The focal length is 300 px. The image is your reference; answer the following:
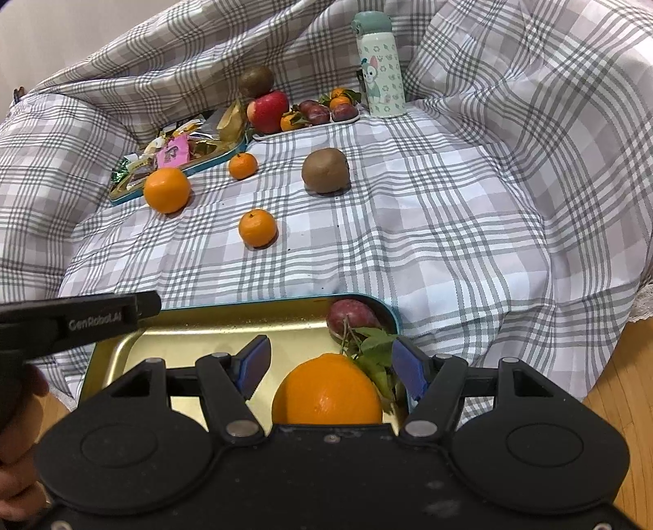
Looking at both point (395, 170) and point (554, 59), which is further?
point (395, 170)

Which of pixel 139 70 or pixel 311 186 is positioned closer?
pixel 311 186

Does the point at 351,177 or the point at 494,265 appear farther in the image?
the point at 351,177

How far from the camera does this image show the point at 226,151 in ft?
1.441

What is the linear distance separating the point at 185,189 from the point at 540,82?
0.446 metres

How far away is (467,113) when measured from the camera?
33.5 cm

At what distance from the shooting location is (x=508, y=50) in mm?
243

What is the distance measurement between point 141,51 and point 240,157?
372 millimetres

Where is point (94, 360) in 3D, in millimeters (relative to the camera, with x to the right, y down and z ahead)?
(-249, 97, 234)

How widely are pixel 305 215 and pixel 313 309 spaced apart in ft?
0.380

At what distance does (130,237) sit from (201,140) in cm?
20.7

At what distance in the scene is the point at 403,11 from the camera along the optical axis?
1.209 ft

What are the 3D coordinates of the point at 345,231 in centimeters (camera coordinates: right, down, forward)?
(1.1, -3.6, 30.1)

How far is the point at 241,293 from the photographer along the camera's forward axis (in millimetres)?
272

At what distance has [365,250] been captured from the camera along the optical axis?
26.9 cm

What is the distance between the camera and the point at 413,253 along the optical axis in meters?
0.260

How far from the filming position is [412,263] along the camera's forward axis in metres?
0.256

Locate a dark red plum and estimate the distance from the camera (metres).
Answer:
(351, 318), 0.230 metres
